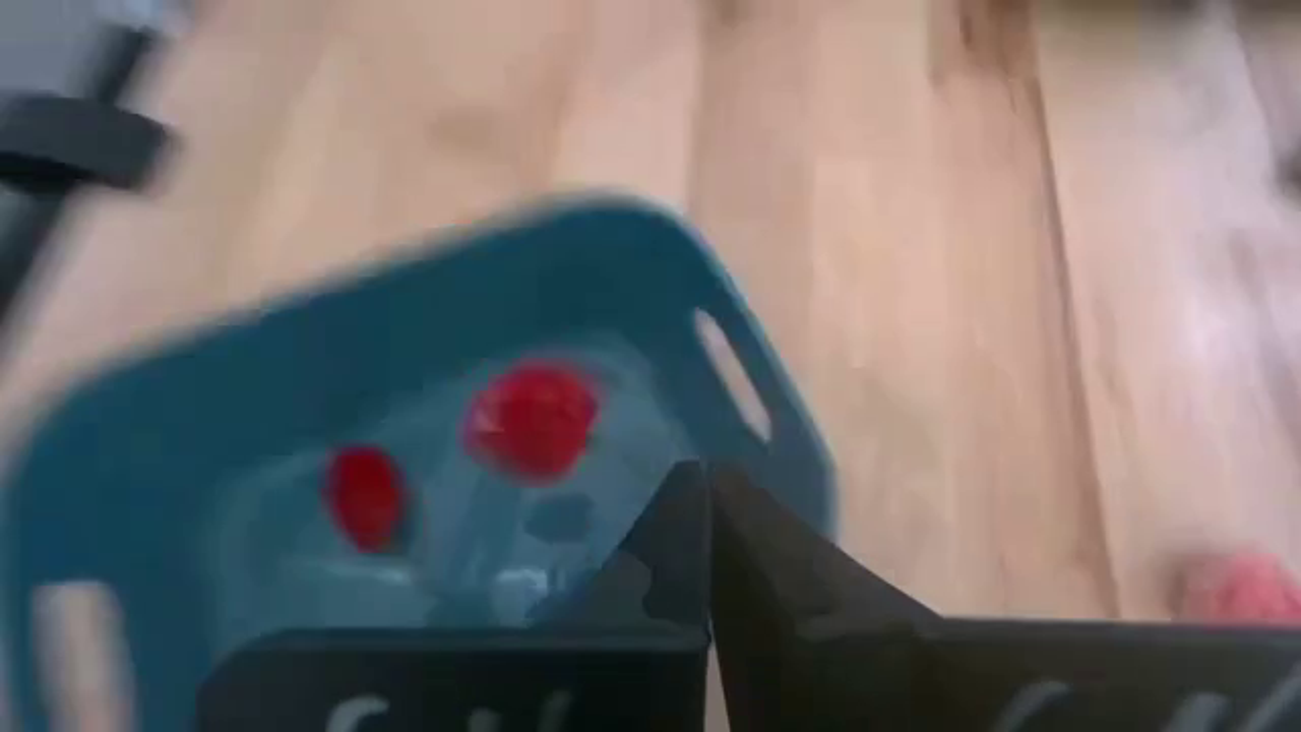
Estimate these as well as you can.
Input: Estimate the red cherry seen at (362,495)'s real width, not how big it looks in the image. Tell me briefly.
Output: About 0.7 inches.
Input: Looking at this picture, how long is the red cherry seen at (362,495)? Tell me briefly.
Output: 1.1 inches.
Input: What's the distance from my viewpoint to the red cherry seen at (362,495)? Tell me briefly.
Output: Its depth is about 6.9 inches.
